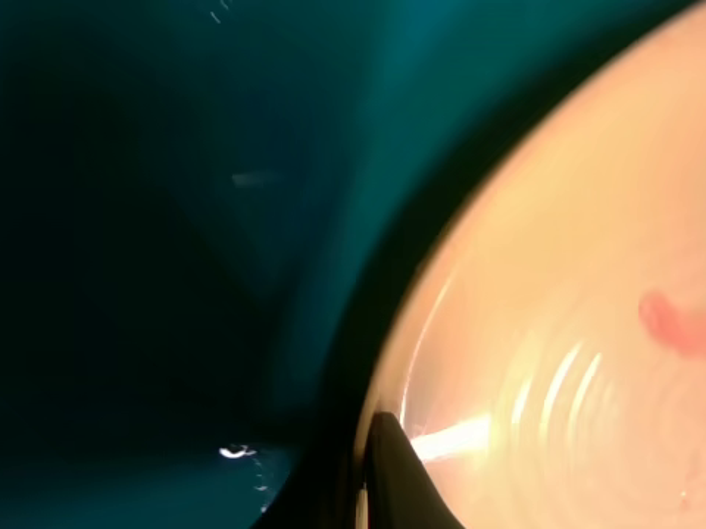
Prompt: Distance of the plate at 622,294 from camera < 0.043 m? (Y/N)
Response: N

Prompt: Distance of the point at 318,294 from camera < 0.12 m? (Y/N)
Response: Y

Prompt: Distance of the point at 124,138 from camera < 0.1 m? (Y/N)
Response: Y

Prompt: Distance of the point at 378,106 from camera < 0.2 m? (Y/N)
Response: Y

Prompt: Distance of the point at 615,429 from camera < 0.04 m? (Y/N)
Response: N

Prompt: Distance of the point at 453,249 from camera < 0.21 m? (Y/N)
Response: Y

